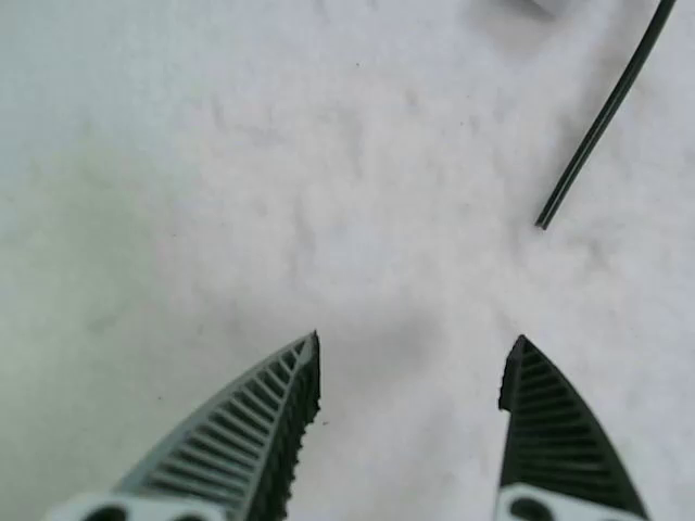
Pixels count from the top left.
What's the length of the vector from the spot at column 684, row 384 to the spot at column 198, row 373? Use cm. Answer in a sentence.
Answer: The segment joining the spot at column 684, row 384 and the spot at column 198, row 373 has a length of 14.8cm.
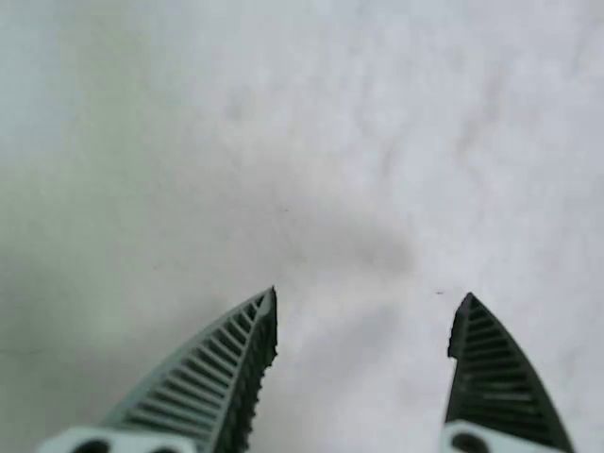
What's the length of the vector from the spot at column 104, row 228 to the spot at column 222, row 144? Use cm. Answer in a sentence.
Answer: The segment joining the spot at column 104, row 228 and the spot at column 222, row 144 has a length of 5.3cm.
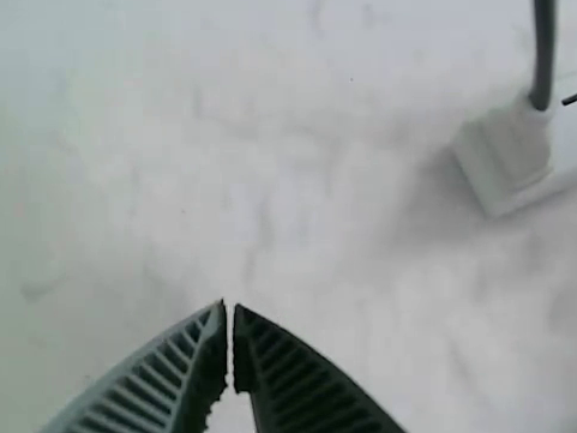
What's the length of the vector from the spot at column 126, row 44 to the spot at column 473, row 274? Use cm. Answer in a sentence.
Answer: The segment joining the spot at column 126, row 44 and the spot at column 473, row 274 has a length of 14.7cm.
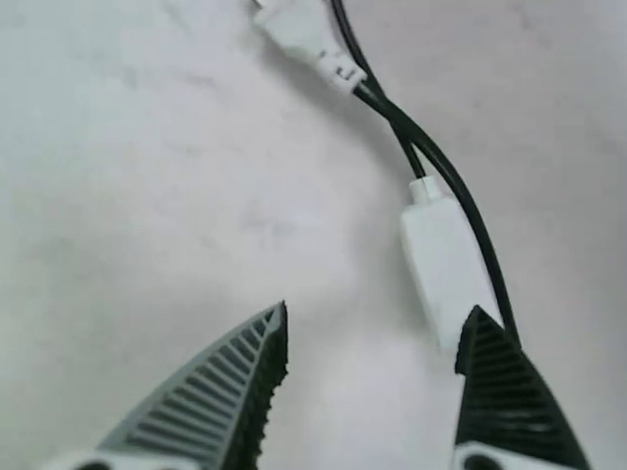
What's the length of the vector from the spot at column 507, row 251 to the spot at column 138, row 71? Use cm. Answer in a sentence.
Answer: The segment joining the spot at column 507, row 251 and the spot at column 138, row 71 has a length of 15.0cm.
